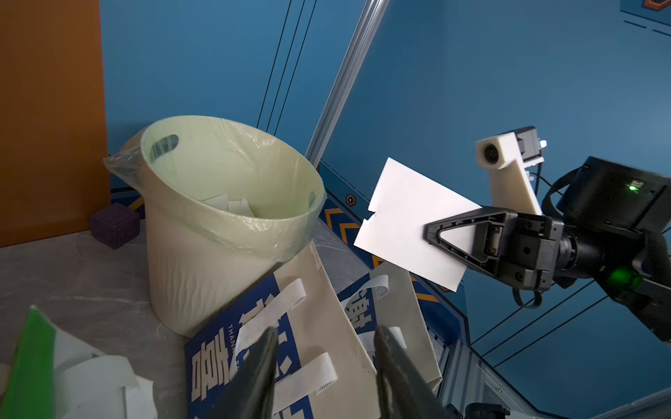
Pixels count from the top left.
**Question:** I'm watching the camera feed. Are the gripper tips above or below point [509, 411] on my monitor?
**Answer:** above

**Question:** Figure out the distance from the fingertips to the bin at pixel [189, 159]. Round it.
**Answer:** 44 centimetres

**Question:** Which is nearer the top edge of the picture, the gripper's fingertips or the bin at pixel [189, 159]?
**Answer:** the bin at pixel [189, 159]

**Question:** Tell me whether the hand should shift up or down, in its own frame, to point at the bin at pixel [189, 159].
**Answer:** down

